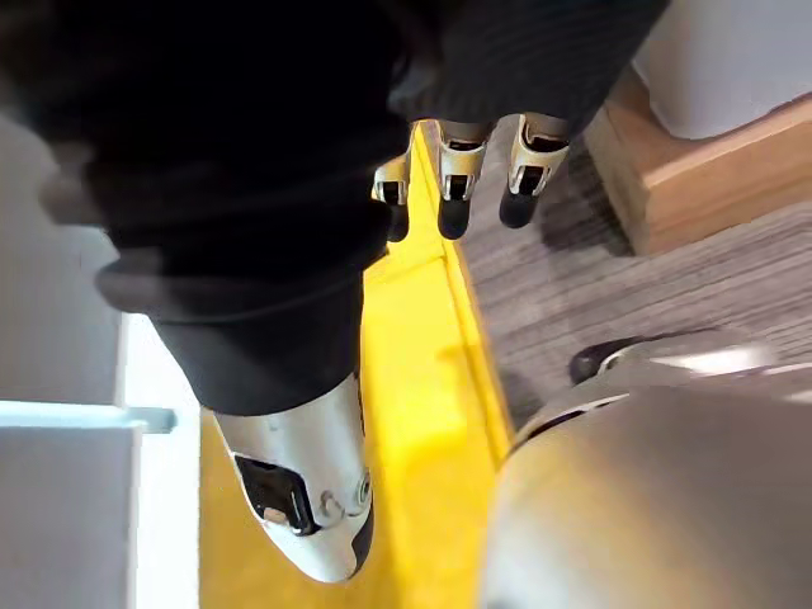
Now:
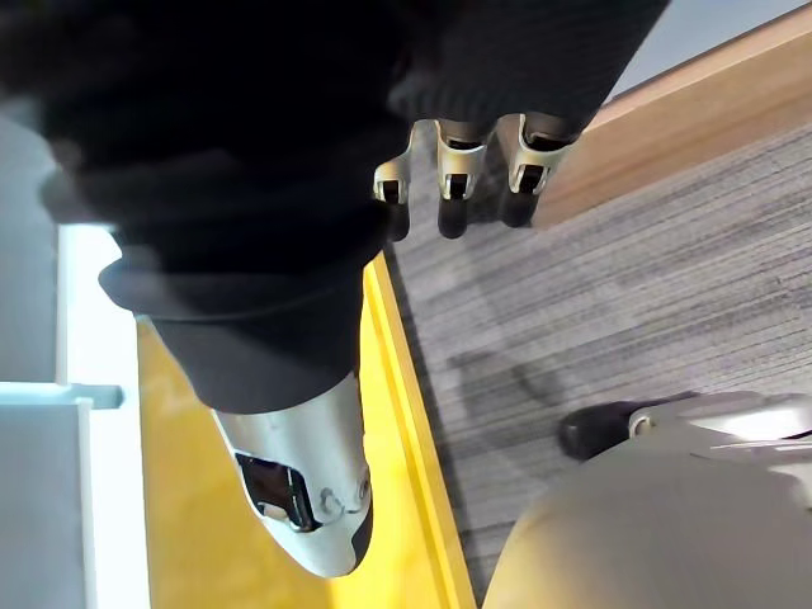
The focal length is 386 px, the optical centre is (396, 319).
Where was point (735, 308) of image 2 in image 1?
out of view
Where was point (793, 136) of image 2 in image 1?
out of view
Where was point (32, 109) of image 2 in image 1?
on the gripper
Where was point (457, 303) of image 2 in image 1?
[550, 339]
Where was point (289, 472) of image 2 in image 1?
on the gripper
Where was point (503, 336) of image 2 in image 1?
hidden
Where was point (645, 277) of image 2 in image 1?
[787, 314]
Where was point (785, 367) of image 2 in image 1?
out of view
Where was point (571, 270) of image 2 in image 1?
[692, 305]
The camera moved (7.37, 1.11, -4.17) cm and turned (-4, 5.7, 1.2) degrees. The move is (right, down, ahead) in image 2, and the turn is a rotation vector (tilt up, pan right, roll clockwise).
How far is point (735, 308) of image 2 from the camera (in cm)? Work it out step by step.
Match in image 1: out of view, so can't triangulate
Estimated depth ≈ 50.3 cm
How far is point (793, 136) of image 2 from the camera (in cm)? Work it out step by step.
Match in image 1: out of view, so can't triangulate
Estimated depth ≈ 50.5 cm
